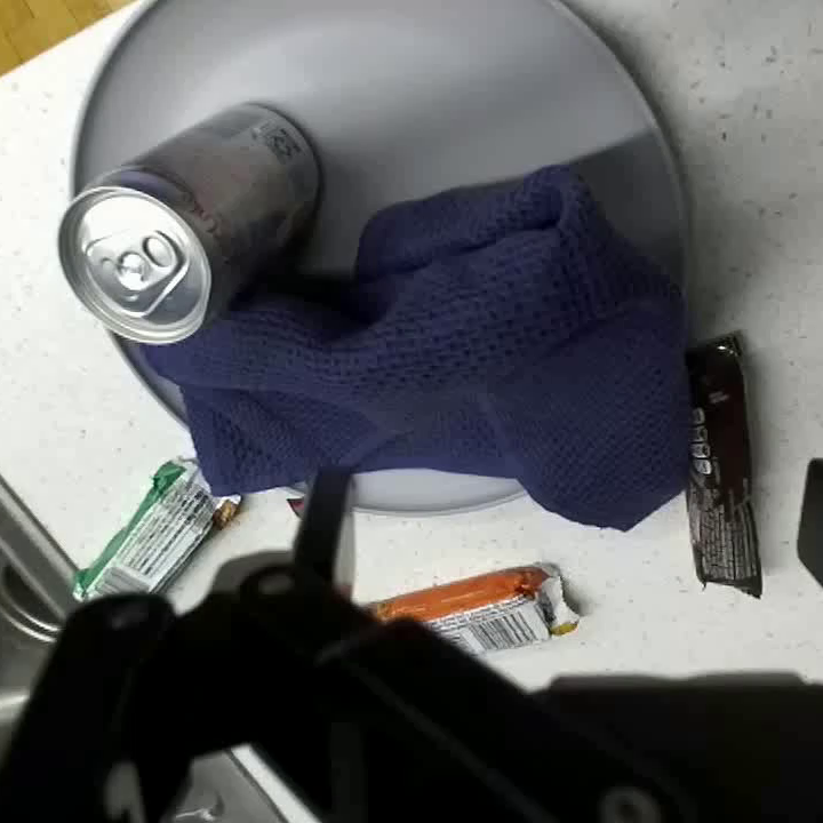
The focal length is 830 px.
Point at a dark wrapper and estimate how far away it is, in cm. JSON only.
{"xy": [720, 510], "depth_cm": 37.3}
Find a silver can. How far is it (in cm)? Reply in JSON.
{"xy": [182, 221], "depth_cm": 25.5}
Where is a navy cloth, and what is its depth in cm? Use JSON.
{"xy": [482, 361], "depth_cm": 27.5}
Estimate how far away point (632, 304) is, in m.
0.277
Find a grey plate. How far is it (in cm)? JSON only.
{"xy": [446, 95], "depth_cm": 32.1}
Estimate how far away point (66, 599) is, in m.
0.541
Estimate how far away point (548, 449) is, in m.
0.360
